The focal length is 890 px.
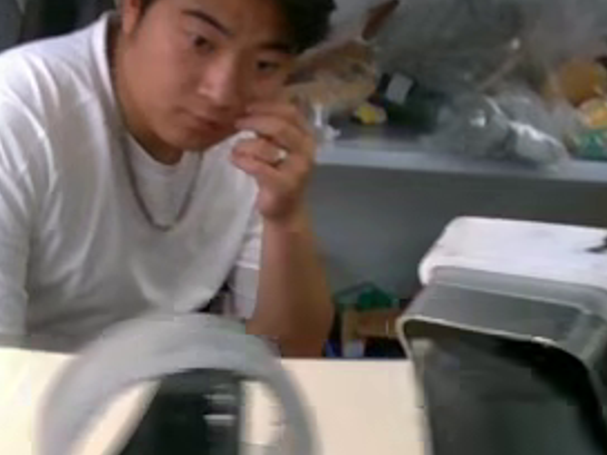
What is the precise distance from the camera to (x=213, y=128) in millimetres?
893

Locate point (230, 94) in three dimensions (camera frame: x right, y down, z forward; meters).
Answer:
(-0.071, -0.128, 0.866)

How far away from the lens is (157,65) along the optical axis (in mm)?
860

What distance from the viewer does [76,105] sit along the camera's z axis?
0.873 metres

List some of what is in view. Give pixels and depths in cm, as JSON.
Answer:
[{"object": "person", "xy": [135, 188], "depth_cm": 93.7}]

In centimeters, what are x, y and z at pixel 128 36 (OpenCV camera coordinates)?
(-17.4, -18.9, 88.4)

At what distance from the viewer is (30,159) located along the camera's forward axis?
84.0 cm

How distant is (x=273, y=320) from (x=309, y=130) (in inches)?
9.26

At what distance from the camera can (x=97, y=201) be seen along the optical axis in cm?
90.1

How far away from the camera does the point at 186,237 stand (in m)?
1.016

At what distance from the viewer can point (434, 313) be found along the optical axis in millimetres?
164

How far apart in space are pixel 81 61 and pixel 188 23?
0.131 m

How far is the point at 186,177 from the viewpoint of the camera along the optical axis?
98.2cm

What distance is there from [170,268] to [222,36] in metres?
0.296
